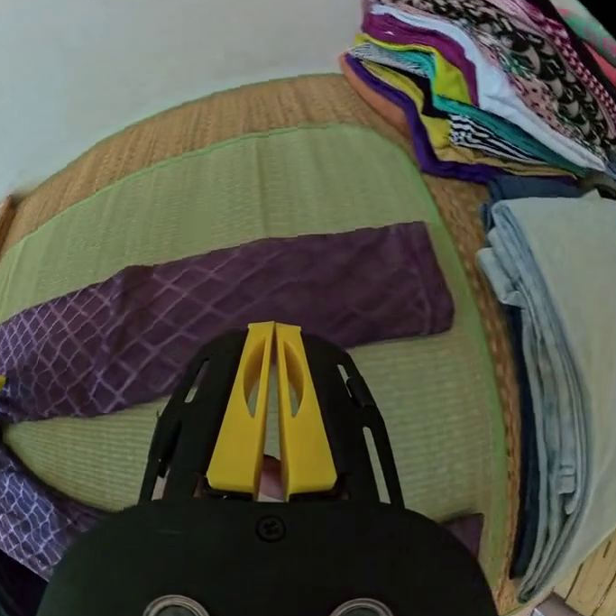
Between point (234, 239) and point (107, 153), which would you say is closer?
point (234, 239)

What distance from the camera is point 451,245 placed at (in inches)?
11.00

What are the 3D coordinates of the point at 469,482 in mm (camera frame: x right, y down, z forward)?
(158, 153, 173)

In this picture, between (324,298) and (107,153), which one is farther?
(107,153)

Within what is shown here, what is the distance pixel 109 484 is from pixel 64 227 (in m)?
0.516

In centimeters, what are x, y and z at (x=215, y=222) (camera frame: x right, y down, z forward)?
(-12.0, -11.7, 31.2)

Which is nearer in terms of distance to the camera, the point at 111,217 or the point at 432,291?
the point at 432,291

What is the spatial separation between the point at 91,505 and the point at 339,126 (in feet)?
2.219

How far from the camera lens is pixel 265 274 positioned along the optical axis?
0.851 feet

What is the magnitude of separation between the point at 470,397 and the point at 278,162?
38.9cm

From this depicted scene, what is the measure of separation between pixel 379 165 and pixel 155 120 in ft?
1.924

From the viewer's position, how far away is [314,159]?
13.80 inches

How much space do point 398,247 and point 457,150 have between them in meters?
0.187

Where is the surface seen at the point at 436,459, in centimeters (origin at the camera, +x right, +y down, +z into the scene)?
(12.1, 12.9, 18.6)

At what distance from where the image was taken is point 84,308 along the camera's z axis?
26.5cm

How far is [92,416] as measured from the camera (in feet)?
0.693

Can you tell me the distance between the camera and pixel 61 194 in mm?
423

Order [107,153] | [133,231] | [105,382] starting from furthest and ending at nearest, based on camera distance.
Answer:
[107,153] > [133,231] > [105,382]

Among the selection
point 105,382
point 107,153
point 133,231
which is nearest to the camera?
point 105,382

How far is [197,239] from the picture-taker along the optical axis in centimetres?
30.2

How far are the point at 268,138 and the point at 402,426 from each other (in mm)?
459

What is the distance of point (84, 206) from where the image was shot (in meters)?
0.375

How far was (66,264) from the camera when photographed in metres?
0.315
